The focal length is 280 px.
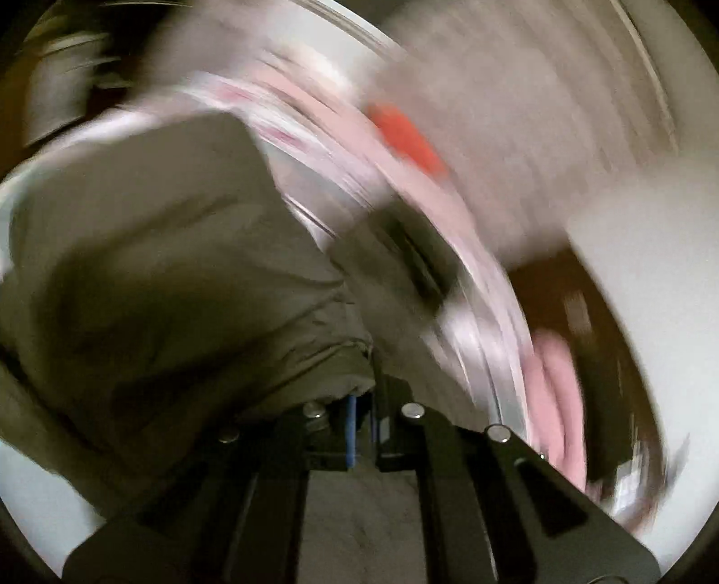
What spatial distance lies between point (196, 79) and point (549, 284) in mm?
2065

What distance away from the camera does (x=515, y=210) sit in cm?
153.5

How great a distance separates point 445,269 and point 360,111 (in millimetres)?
997

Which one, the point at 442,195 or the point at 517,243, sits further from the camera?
the point at 517,243

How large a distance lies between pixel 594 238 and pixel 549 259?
0.391m

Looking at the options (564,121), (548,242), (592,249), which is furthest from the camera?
(548,242)

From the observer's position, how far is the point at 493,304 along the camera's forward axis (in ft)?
3.739

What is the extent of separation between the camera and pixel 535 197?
4.760 feet

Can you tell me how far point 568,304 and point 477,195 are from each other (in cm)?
88.0

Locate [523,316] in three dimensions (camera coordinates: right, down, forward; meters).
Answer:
(1.012, 0.158, 1.507)

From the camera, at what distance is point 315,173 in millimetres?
676

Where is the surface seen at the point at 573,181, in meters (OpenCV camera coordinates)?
(1.404, -0.721, 1.320)

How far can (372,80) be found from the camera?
1.069m

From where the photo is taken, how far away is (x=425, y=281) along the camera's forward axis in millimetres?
563

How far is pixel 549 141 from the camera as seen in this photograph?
46.07 inches

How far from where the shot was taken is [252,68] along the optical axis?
2.483 ft

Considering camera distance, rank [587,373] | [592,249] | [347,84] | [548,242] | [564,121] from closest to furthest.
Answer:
[587,373], [347,84], [564,121], [592,249], [548,242]

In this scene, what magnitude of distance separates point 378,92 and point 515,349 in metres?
1.368

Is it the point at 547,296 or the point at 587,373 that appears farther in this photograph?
the point at 547,296

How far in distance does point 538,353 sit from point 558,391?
0.196 meters

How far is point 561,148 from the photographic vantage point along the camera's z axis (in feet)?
3.874

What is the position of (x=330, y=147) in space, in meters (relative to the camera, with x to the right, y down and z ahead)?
(-0.100, -0.494, 0.859)

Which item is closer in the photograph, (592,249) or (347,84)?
(347,84)
